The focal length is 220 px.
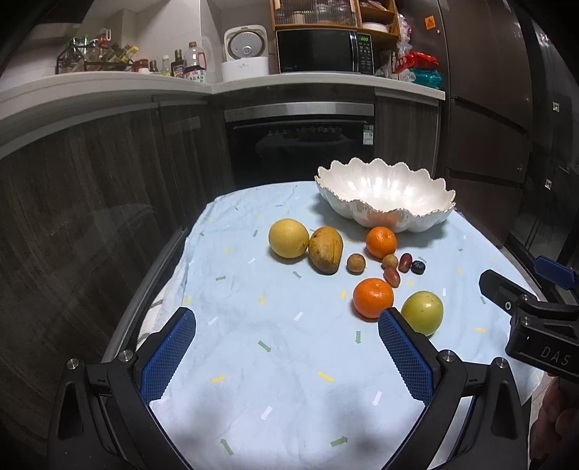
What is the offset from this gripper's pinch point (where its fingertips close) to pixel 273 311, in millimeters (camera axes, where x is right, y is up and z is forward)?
(-14, -39, 110)

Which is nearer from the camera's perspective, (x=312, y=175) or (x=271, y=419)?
(x=271, y=419)

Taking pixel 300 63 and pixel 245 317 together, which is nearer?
pixel 245 317

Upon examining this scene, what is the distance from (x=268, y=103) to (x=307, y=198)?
497mm

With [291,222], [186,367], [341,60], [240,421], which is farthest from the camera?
[341,60]

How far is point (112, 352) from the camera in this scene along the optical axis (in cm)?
23.2

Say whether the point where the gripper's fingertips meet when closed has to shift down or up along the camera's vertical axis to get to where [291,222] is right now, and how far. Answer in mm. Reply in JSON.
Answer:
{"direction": "up", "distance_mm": 66}

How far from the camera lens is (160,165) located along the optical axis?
1.379 ft

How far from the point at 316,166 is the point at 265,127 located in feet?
0.846

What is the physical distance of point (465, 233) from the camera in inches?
12.88

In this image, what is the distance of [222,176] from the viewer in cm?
86.5

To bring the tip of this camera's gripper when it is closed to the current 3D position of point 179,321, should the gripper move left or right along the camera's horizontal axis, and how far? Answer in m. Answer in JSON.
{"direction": "left", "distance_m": 0.048}

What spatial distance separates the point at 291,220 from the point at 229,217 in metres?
0.168

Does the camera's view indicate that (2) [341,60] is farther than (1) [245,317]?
Yes

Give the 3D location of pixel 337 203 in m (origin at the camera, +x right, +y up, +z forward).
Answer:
(0.081, 0.067, 0.347)

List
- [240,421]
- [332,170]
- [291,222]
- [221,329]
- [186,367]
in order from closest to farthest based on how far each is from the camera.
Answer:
[240,421]
[186,367]
[221,329]
[291,222]
[332,170]

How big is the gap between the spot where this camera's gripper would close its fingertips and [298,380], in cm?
9.5

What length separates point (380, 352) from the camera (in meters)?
0.185

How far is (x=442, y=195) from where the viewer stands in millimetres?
367

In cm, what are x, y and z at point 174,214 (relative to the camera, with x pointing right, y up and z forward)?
(-27.8, 7.7, 49.5)

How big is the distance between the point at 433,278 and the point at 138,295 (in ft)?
1.587

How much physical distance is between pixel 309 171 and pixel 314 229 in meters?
0.564

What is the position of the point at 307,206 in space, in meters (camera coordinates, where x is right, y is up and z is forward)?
(0.043, 0.079, 0.448)

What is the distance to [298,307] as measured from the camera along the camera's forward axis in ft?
0.798

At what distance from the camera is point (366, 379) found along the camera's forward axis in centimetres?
16.3

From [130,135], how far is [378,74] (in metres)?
1.243

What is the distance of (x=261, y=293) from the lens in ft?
0.862
